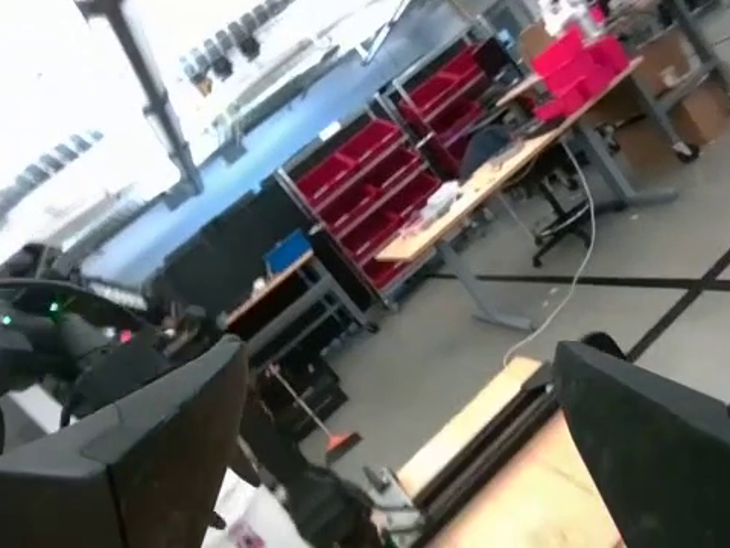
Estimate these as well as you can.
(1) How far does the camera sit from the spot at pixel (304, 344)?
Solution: 440 centimeters
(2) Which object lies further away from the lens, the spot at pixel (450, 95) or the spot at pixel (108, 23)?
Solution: The spot at pixel (450, 95)
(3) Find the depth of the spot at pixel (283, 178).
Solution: 458 centimeters
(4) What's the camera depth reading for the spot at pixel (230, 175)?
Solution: 477 centimeters
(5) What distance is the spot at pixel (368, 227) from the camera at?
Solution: 460 centimeters
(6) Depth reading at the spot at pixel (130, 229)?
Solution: 463 centimeters
